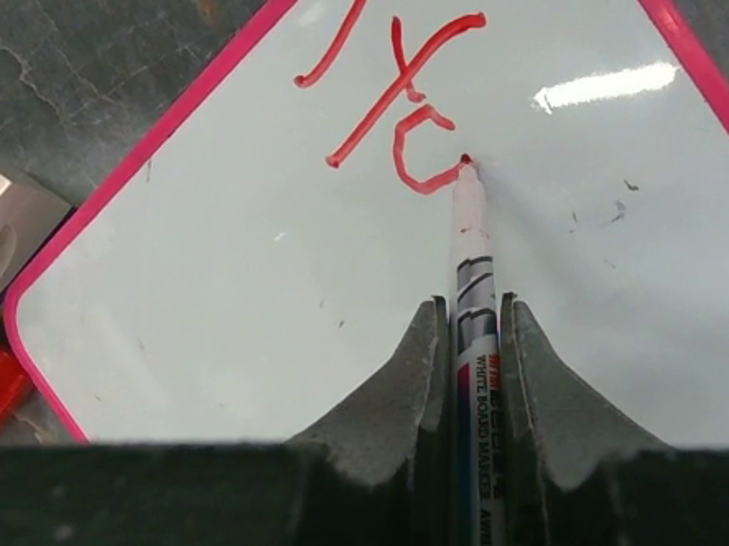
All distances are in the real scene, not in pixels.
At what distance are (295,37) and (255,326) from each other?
0.310 feet

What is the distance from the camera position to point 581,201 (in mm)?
172

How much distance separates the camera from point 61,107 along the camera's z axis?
1.139 ft

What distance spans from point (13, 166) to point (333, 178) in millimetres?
193

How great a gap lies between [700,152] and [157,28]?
0.908 ft

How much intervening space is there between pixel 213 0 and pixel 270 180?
0.174 metres

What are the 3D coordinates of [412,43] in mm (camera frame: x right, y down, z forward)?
(13, -60, 182)

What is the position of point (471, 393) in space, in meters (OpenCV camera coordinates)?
(0.019, 0.021, 0.125)

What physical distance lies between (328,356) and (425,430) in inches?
5.79

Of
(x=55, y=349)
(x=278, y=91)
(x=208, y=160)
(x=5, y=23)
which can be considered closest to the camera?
(x=278, y=91)

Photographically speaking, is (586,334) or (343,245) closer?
(586,334)

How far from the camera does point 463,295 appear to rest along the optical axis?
5.88 inches

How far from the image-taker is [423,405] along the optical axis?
0.301 ft

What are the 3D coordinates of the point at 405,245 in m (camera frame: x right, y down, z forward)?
(0.012, -0.008, 0.203)

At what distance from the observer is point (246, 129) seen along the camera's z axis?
0.218 metres

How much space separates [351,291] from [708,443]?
10.9 cm

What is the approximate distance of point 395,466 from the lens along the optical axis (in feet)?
0.226

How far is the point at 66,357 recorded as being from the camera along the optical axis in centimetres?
29.9

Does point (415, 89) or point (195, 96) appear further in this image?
point (195, 96)

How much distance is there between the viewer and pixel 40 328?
0.301m

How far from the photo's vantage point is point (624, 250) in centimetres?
17.0

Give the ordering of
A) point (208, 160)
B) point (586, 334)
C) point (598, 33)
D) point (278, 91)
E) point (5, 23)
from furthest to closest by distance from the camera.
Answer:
point (5, 23) > point (208, 160) > point (278, 91) > point (586, 334) > point (598, 33)

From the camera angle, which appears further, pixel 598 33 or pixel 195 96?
pixel 195 96
